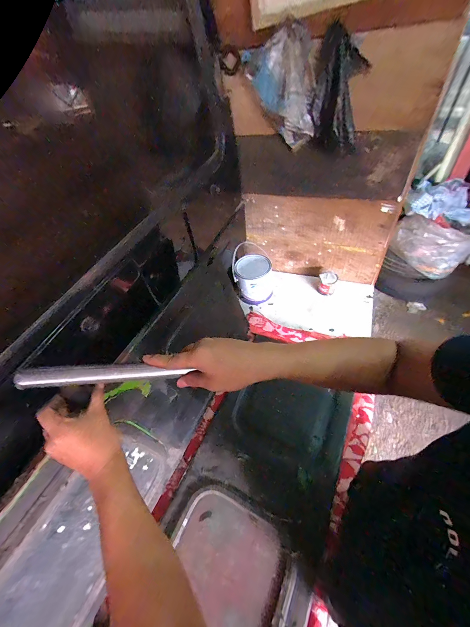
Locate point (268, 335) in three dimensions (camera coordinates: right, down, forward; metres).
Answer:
(0.123, 0.079, 0.903)

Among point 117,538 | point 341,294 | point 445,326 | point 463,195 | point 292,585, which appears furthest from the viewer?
point 445,326

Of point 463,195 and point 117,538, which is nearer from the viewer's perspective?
point 117,538

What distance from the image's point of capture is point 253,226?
3.303ft

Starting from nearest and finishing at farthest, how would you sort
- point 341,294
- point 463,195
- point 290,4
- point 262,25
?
point 262,25 → point 290,4 → point 341,294 → point 463,195

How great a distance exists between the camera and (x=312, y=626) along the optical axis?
1.588ft

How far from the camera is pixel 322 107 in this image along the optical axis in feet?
2.040

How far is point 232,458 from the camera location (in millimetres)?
669

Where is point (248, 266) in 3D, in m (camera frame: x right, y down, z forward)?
(0.054, -0.182, 0.968)

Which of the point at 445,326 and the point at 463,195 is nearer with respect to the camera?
the point at 463,195

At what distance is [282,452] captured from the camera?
0.670 m

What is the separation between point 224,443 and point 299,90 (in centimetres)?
93.4

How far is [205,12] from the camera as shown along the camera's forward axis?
0.526 m

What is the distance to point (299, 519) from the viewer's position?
580 millimetres

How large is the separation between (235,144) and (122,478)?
0.914 m

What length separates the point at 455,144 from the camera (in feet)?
4.985

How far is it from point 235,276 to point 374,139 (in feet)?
1.867

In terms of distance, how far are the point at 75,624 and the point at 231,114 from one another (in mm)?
1232

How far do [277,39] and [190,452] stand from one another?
1034 mm

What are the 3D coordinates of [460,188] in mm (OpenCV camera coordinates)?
(1263, -702, 1396)

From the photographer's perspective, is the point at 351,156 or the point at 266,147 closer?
the point at 351,156

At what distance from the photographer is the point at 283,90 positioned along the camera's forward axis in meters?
0.623

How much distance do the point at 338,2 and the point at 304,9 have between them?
0.153 metres
